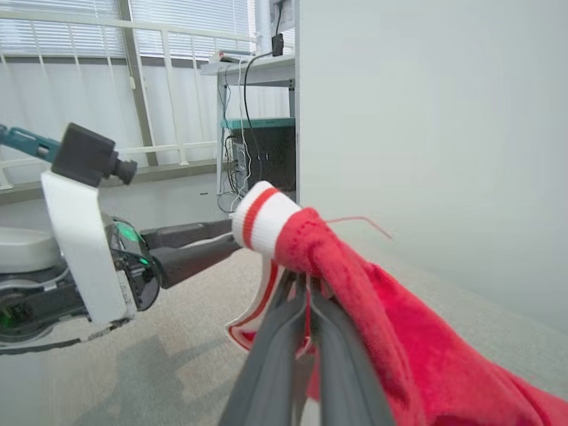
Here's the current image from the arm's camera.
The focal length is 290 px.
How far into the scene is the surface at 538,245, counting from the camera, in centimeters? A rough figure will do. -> 53 cm.
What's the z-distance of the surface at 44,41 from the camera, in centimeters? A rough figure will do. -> 206 cm.
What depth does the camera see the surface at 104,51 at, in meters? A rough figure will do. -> 2.27 m.
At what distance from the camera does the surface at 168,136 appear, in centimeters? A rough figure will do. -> 268 cm.
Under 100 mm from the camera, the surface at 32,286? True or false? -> False.
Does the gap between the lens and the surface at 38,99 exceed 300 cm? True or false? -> False.
